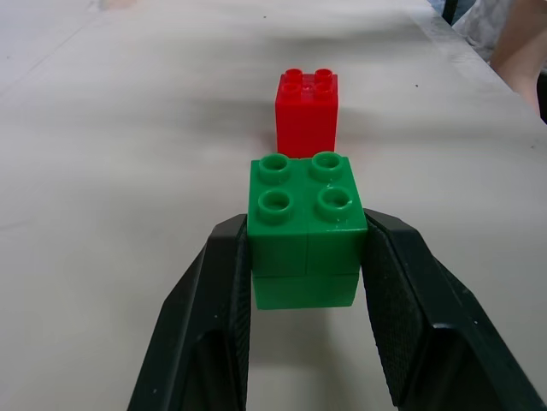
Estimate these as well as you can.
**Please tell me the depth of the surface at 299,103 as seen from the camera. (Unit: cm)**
16.5cm

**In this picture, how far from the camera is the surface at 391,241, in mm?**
72mm

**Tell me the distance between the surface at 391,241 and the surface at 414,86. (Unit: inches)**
8.7in

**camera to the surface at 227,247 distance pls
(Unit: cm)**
7.4cm

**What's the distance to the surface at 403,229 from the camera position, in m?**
0.076m

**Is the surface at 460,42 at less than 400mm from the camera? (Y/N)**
Y

